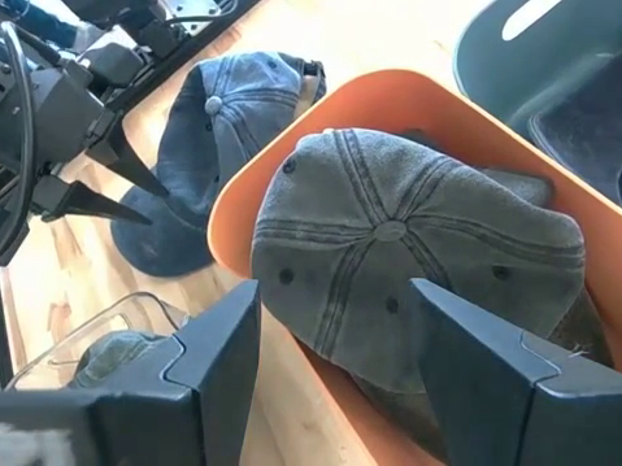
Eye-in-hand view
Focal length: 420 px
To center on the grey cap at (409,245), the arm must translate right.
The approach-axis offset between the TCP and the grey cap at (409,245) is ten centimetres.
